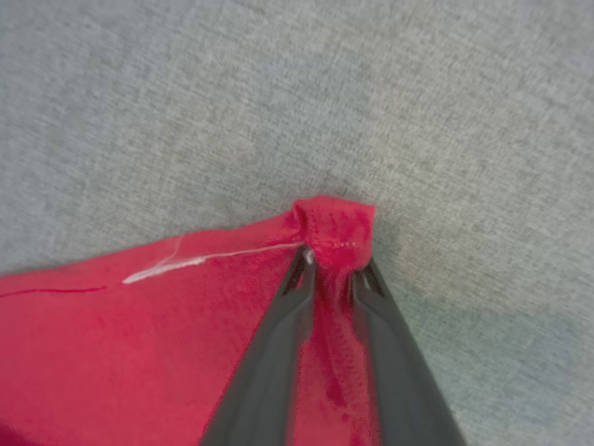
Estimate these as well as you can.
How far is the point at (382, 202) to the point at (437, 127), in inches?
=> roughly 1.1 inches
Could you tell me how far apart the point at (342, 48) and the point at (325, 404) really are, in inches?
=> roughly 4.5 inches
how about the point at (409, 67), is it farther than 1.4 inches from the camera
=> yes
